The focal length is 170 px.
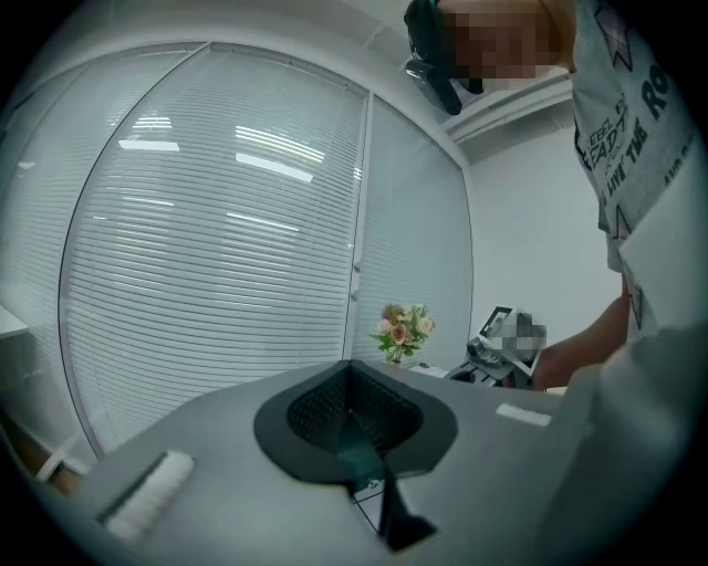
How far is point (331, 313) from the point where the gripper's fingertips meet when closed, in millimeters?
491

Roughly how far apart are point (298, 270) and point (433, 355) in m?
0.884

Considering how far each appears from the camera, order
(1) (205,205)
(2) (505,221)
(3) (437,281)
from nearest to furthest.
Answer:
(1) (205,205) < (3) (437,281) < (2) (505,221)

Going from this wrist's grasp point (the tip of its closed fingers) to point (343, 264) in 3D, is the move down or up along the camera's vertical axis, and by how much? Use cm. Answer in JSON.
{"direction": "up", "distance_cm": 11.8}

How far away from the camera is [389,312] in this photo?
0.430 meters

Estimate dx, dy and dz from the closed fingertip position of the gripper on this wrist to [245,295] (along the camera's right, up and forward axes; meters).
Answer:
(-0.332, 0.012, 0.338)

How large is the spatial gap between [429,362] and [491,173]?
2017 mm

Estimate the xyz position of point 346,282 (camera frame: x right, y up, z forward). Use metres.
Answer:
(-0.024, -0.002, 0.625)

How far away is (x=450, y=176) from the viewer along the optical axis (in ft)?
3.810

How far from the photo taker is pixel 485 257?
1.301 m

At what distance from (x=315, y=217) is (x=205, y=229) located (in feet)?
1.194

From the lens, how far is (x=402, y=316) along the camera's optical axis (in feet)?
1.356

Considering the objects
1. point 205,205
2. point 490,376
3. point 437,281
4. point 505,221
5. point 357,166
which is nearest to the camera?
point 490,376

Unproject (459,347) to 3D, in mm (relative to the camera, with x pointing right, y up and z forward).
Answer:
(790, -491, 1072)

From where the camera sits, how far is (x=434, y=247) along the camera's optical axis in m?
0.924

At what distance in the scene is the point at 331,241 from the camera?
601mm

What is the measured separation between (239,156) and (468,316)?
164.8 cm

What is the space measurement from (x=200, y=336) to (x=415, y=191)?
45.98 inches

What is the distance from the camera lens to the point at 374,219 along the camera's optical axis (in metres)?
0.702

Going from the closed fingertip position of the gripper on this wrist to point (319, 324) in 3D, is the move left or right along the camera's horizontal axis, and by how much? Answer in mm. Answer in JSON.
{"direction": "left", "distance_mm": 127}

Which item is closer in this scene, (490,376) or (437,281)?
(490,376)

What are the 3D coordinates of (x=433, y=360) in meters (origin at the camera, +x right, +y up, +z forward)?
(0.477, -0.475, 0.888)

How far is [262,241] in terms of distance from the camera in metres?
0.479

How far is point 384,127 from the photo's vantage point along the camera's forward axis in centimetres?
79.1

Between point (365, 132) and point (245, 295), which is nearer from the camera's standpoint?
point (245, 295)

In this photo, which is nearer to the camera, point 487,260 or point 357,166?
point 357,166

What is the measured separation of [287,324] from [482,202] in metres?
1.999
